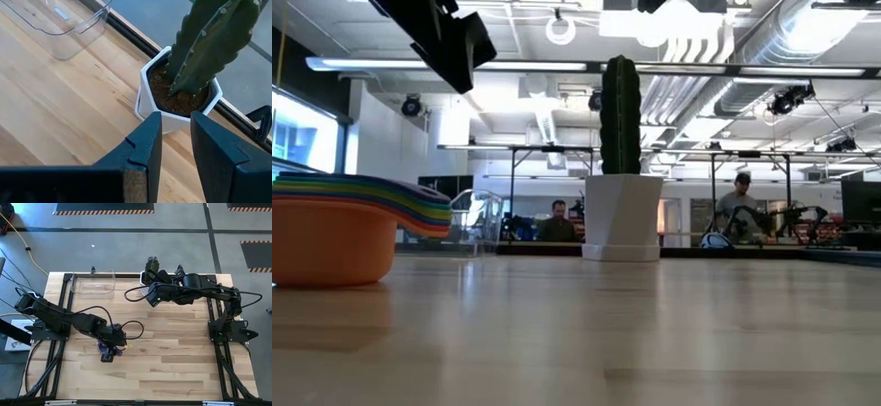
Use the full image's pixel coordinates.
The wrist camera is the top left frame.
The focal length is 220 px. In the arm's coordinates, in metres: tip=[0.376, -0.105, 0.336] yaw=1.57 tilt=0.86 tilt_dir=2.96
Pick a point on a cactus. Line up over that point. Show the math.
Cactus: pixel (214, 35)
Where the gripper would land: (125, 175)
Error right in the image ≈ 0.059 m
Error up in the image ≈ 0.109 m
Image right, in the arm's axes = (cos(yaw), sin(yaw)) = (cos(1.57), sin(1.57)) = (0.001, 1.000)
Image up, in the arm's axes = (-sin(yaw), cos(yaw)) = (-1.000, 0.001)
Move = error right · image right + error up · image up = 0.059 · (0.001, 1.000) + 0.109 · (-1.000, 0.001) = (-0.109, 0.059) m
New position = tip + move = (0.376, -0.105) + (-0.109, 0.059) = (0.267, -0.046) m
Distance to move = √((-0.109)² + 0.059²) = 0.124 m
Already lined up (within 0.02 m)? 0.124 ≥ 0.02, so no
